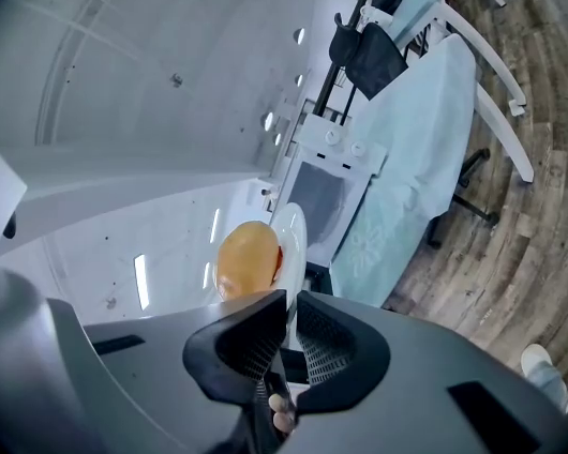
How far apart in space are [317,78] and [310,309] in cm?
668.2

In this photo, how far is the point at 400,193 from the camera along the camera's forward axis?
299 mm

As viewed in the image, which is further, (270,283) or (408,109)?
(408,109)

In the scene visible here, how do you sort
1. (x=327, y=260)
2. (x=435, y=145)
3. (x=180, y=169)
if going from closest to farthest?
(x=435, y=145), (x=327, y=260), (x=180, y=169)

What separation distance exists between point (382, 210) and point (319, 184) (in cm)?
19.1

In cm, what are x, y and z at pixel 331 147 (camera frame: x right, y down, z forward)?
(12.5, -21.1, 38.6)

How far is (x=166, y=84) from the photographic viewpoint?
4.825 feet

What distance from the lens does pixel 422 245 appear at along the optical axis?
2.954ft

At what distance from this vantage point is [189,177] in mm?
1825

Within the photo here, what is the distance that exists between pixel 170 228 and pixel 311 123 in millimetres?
4122

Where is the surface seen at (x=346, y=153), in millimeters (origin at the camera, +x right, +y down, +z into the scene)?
(167, -196, 387)

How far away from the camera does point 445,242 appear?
2.365ft

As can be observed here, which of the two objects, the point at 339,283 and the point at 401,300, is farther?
the point at 401,300

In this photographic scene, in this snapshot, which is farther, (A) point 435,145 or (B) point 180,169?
(B) point 180,169

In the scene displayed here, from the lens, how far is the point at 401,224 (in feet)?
0.976

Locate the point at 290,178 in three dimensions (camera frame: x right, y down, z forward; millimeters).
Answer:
(19, -138, 446)

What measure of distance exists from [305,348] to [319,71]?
6798 mm

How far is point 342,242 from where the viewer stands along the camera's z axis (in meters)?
0.532

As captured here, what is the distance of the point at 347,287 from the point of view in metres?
0.410

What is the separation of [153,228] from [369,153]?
3.921 meters

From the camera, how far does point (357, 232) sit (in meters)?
0.451

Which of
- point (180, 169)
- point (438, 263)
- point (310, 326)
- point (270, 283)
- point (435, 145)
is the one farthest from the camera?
point (180, 169)

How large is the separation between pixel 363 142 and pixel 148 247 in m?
3.974
